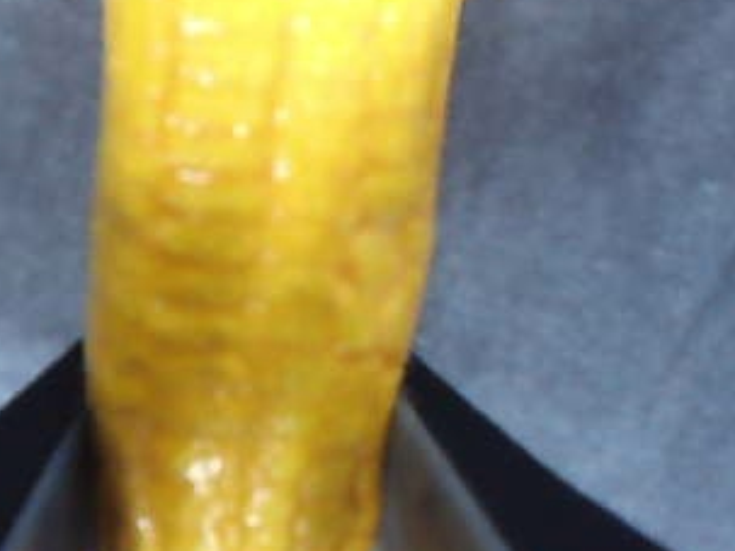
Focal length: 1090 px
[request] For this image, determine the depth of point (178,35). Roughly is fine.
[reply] About 10 cm
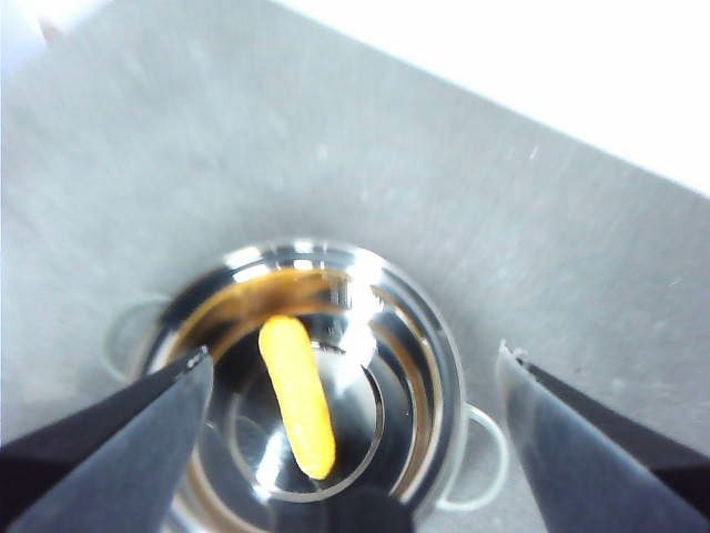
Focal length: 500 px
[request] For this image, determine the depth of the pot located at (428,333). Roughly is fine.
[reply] About 38 cm
